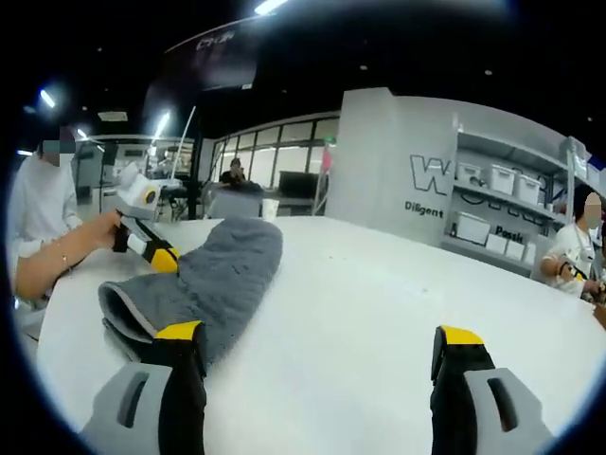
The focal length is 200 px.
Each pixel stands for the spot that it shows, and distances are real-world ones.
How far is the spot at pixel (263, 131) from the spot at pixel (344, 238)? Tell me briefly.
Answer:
Around 4.88 m, point to point.
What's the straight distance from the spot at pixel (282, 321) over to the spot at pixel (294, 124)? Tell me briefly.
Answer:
Around 4.57 m, point to point.
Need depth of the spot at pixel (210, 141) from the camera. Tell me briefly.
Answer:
The spot at pixel (210, 141) sits about 5.11 m away.
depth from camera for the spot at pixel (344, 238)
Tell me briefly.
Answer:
Approximately 0.71 m.
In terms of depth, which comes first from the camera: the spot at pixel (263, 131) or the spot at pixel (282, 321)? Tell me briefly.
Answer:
Looks like the spot at pixel (282, 321).
